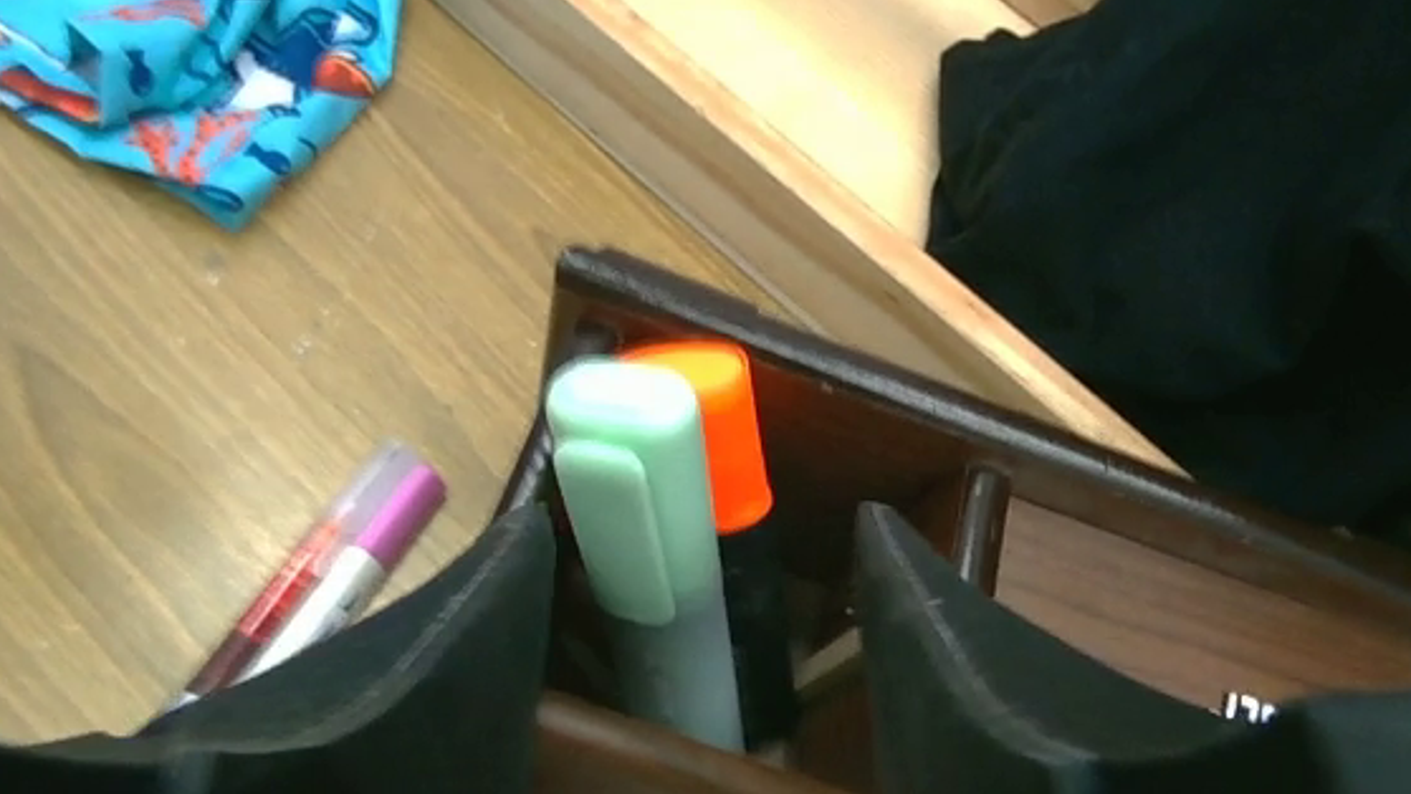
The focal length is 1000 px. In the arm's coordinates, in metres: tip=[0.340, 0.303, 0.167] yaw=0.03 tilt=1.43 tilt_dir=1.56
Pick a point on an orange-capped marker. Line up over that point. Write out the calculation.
Orange-capped marker: at (716, 367)
Where the gripper would land: (691, 550)
Error right in the picture: about 0.002 m
Error up in the picture: about 0.029 m
Picture right, in the arm's axes = (cos(yaw), sin(yaw)) = (cos(0.03), sin(0.03)) = (1.000, 0.030)
Picture up, in the arm's axes = (-sin(yaw), cos(yaw)) = (-0.030, 1.000)
Move = error right * picture right + error up * picture up = 0.002 * (1.000, 0.030) + 0.029 * (-0.030, 1.000) = (0.001, 0.029) m
Target = tip + move = (0.340, 0.303) + (0.001, 0.029) = (0.341, 0.332) m
Length of the move = sqrt(0.001^2 + 0.029^2) = 0.029 m
Lined up to begin with (within 0.02 m)? 0.029 >= 0.02, so no
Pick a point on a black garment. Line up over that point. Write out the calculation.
Black garment: at (1250, 185)
Where the gripper would land: (691, 550)
Error right in the picture: about 0.178 m
Error up in the picture: about 0.152 m
Picture right, in the arm's axes = (cos(yaw), sin(yaw)) = (cos(0.03), sin(0.03)) = (1.000, 0.030)
Picture up, in the arm's axes = (-sin(yaw), cos(yaw)) = (-0.030, 1.000)
Move = error right * picture right + error up * picture up = 0.178 * (1.000, 0.030) + 0.152 * (-0.030, 1.000) = (0.173, 0.157) m
Target = tip + move = (0.340, 0.303) + (0.173, 0.157) = (0.513, 0.460) m
Length of the move = sqrt(0.173^2 + 0.157^2) = 0.234 m
Lined up to begin with (within 0.02 m)? 0.234 >= 0.02, so no
